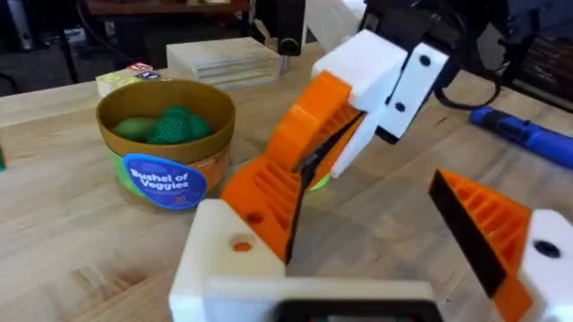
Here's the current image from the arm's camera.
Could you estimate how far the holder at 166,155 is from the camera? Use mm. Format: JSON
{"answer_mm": 298}
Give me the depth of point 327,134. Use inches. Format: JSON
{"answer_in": 6.8}
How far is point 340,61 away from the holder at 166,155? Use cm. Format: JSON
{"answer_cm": 19.0}
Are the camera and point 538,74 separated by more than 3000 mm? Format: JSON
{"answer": false}
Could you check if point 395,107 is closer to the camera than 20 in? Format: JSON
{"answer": true}
